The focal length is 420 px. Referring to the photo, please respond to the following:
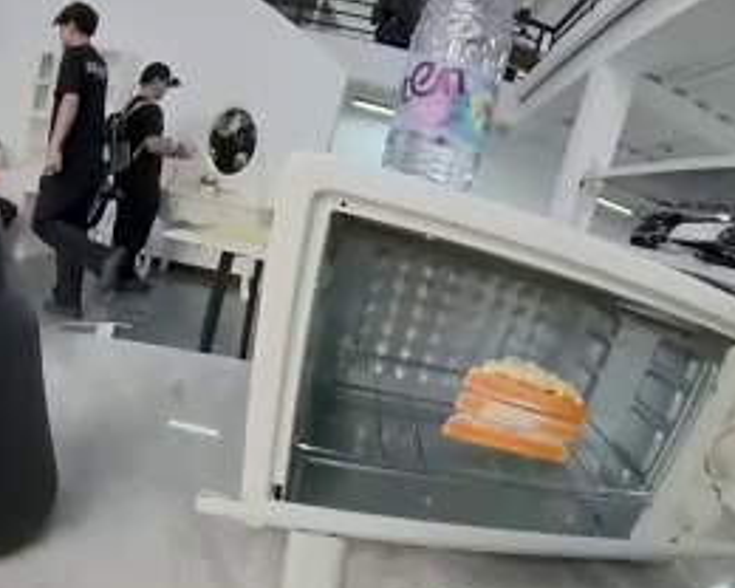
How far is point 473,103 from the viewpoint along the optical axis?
0.923ft

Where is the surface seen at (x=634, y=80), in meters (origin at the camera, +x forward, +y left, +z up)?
(2.576, -1.773, 1.580)

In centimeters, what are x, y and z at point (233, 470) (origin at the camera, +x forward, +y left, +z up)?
(36.7, 12.9, -15.9)

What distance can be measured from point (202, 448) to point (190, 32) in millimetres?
4055

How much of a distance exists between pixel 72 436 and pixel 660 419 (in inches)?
21.85

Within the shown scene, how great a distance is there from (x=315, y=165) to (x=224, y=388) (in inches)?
15.23

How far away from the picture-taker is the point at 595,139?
105.31 inches

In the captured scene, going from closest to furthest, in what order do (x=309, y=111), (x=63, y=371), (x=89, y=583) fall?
(x=89, y=583)
(x=63, y=371)
(x=309, y=111)

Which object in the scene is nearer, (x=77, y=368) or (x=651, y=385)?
(x=651, y=385)

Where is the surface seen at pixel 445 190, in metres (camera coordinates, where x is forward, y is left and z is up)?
(0.229, -0.041, 0.056)

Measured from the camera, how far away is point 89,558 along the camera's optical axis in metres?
0.233

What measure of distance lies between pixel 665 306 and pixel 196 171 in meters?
3.927

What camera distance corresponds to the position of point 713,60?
2216mm

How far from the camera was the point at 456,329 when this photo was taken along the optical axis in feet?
1.636

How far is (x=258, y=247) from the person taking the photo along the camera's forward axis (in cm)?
155.1

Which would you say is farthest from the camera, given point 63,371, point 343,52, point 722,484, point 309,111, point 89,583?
point 343,52

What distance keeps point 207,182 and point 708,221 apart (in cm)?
357.1

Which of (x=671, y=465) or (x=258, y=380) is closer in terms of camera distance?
(x=258, y=380)

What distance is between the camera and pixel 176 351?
0.602 metres

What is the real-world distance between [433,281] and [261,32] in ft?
12.646

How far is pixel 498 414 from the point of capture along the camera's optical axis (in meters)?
0.316

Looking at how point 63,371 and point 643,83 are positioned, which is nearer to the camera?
point 63,371

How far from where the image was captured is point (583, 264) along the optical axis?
237mm
